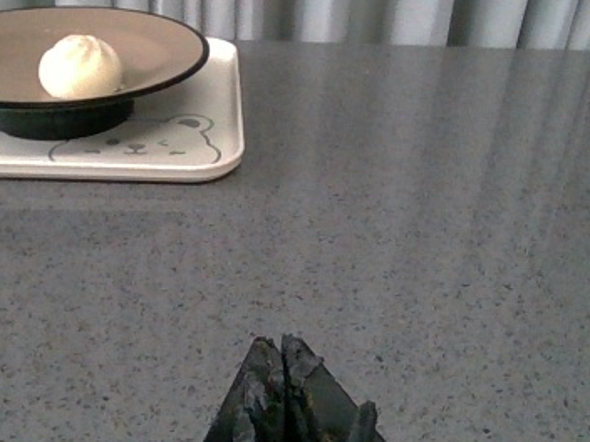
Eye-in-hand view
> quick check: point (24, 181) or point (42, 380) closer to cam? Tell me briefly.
Point (42, 380) is in front.
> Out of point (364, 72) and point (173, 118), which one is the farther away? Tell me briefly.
Point (364, 72) sits farther back.
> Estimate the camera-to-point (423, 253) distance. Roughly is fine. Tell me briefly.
I'd say 37 cm.
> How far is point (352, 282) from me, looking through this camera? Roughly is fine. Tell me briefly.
Roughly 34 cm.
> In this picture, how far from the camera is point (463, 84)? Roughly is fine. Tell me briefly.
61 cm.
